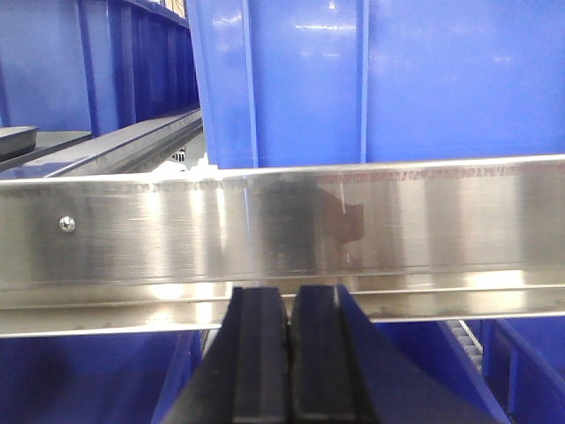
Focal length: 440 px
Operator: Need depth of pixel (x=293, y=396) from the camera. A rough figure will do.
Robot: Around 0.08m.
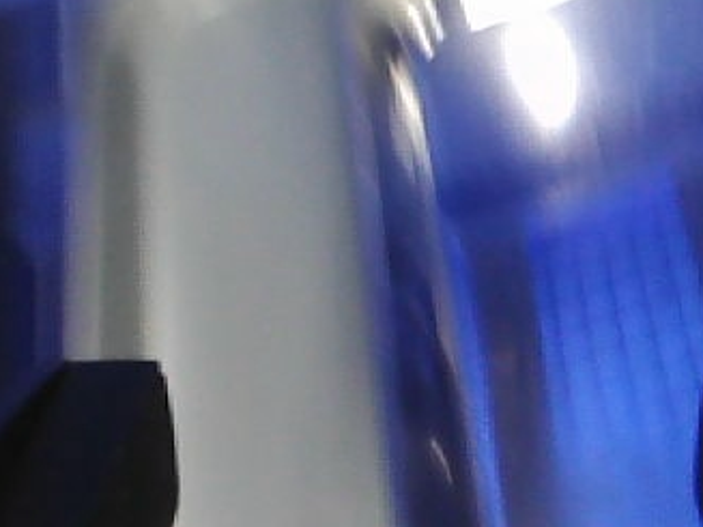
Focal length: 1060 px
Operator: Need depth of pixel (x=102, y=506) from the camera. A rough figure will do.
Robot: Around 0.10m.
